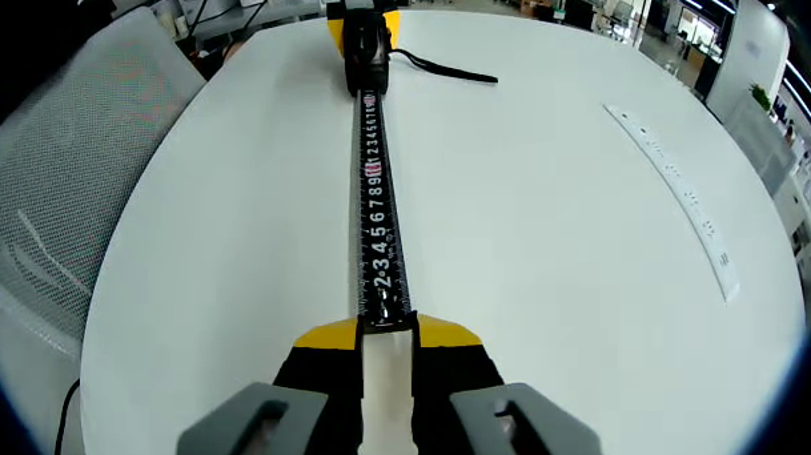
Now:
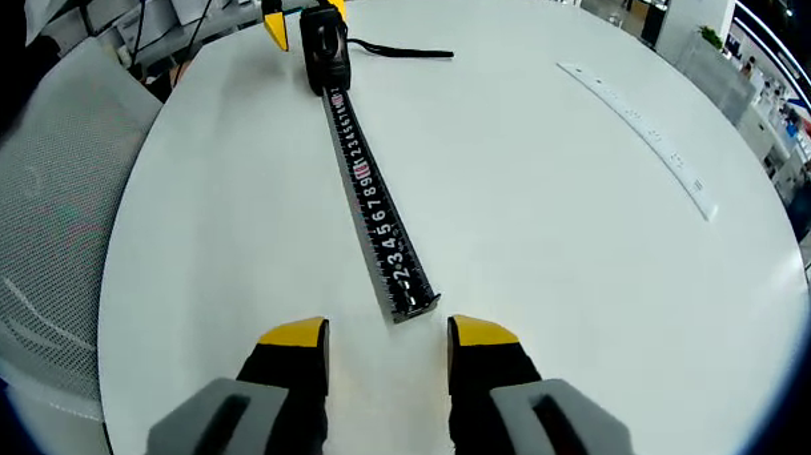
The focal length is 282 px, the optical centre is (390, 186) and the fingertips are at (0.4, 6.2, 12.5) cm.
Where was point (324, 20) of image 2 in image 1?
[368, 21]
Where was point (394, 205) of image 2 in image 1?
[396, 210]
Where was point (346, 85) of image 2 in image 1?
[382, 90]
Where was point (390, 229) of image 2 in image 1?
[385, 233]
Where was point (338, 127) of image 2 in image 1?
[363, 124]
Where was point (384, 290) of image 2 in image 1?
[358, 294]
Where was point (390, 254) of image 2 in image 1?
[377, 259]
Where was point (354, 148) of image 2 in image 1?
[372, 147]
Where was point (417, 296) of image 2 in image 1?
[392, 310]
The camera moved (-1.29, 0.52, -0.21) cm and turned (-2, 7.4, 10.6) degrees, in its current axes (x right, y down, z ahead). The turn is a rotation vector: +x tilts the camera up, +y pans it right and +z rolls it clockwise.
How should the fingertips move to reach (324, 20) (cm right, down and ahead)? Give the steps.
Match in image 1: (368, 21)
Lens distortion: too large to triangulate
Depth: about 23.3 cm
Right of the camera: about -6.4 cm
Down from the camera: about -16.0 cm
From the fingertips = (right, down, depth) - fingertips = (-6.4, -16.0, 23.3) - (0.4, 6.2, 12.5) = (-6.8, -22.2, 10.8) cm
Between the fingers? no
